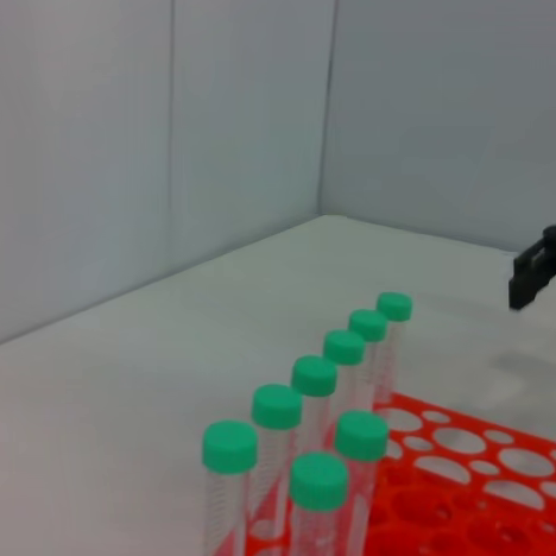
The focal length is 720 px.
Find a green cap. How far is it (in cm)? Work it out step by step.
Position in the image: (320, 473)
Edge pixels: (318, 453), (318, 511)
Span in pixels = 511 − 453 = 58 px
Real span ≈ 2.1 cm
Distance = focal length × real span ÷ span in pixels = 720 × 2.1 ÷ 58 = 26.1 cm
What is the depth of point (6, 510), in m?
0.41
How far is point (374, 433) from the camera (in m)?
0.28
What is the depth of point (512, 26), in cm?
90.5
